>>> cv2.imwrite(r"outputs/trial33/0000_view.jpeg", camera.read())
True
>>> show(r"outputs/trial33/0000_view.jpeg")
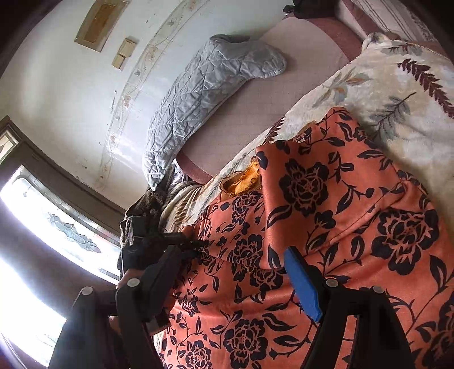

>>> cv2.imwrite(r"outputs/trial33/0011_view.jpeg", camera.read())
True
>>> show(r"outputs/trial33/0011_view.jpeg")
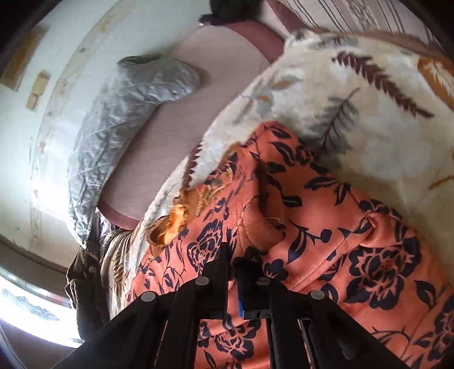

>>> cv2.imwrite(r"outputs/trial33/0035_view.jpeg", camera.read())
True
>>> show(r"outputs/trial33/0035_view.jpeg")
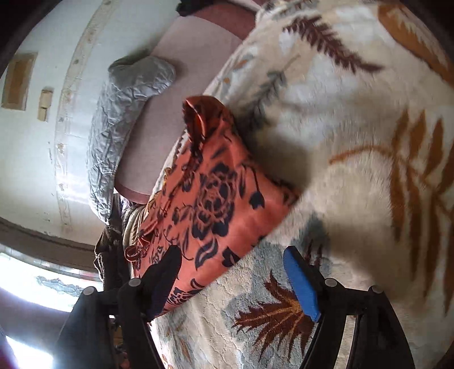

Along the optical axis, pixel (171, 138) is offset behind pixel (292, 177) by 35 centimeters.
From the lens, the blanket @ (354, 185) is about 8 centimeters away.
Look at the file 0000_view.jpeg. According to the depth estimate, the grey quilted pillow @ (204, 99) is 40 centimeters from the camera.
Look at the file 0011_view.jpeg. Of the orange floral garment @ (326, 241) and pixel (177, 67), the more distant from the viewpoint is pixel (177, 67).
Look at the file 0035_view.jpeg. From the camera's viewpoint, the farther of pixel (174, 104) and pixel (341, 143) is pixel (174, 104).
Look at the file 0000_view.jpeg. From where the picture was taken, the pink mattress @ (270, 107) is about 43 centimeters away.
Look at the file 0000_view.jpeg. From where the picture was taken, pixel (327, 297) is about 6 centimeters away.
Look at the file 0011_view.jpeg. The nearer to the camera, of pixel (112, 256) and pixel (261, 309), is pixel (261, 309).
